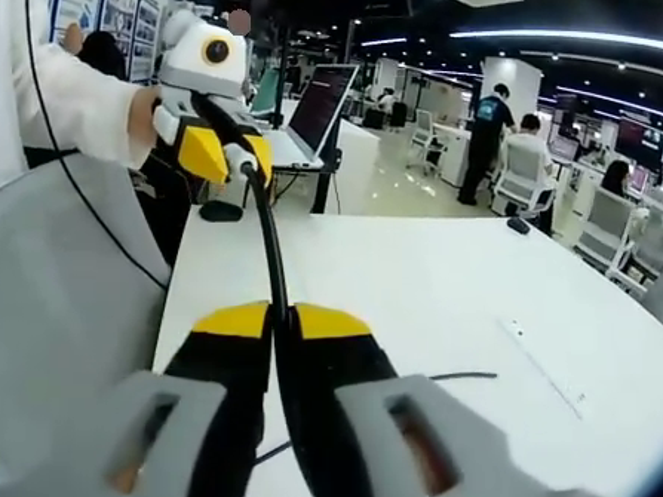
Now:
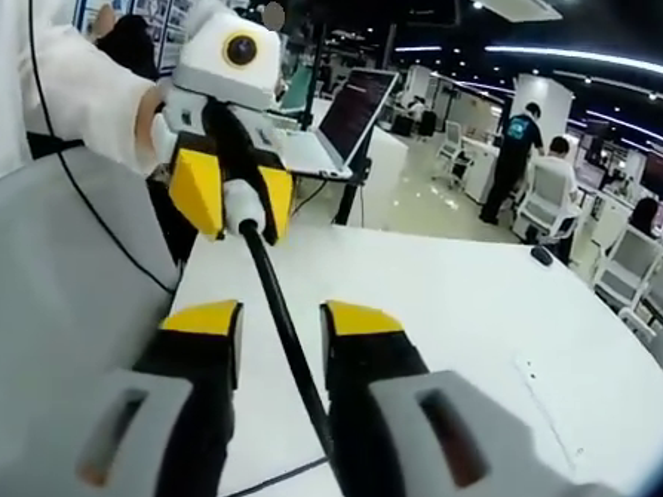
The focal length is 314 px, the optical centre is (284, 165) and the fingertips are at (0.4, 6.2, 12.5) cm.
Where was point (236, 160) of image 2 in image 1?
[226, 132]
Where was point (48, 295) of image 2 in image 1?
[53, 295]
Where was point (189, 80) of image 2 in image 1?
[174, 79]
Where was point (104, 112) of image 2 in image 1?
[97, 117]
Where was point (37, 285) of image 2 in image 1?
[46, 284]
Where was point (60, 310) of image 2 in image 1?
[65, 308]
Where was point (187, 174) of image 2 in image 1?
[195, 141]
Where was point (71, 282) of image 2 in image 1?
[76, 280]
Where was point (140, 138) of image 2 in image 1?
[134, 134]
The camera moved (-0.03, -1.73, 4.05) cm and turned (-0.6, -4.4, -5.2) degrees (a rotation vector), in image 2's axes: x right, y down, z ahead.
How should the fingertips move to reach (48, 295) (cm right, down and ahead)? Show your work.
Same point in image 1: (53, 295)
Lens distortion: too large to triangulate
Depth ≈ 22.0 cm
Right of the camera ≈ -22.9 cm
Down from the camera ≈ 12.7 cm
From the fingertips = (right, down, depth) - fingertips = (-22.9, 12.7, 22.0) - (0.4, 6.2, 12.5) = (-23.3, 6.5, 9.5) cm
Between the fingers? no
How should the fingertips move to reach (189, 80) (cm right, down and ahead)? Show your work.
Same point in image 1: (174, 79)
Lens distortion: too large to triangulate
Depth ≈ 21.1 cm
Right of the camera ≈ -6.8 cm
Down from the camera ≈ -6.0 cm
From the fingertips = (right, down, depth) - fingertips = (-6.8, -6.0, 21.1) - (0.4, 6.2, 12.5) = (-7.2, -12.2, 8.6) cm
Between the fingers? no
